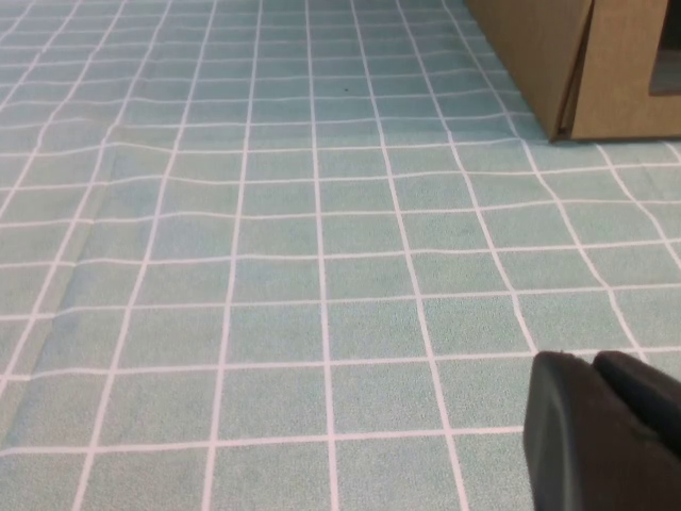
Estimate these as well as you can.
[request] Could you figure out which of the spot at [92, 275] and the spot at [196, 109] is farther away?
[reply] The spot at [196, 109]
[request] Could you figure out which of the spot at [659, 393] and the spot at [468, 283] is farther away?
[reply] The spot at [468, 283]
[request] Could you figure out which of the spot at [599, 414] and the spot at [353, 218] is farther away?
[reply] The spot at [353, 218]
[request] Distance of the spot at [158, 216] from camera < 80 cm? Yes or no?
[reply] Yes
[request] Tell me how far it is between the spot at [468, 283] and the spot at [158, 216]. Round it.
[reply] 17 cm
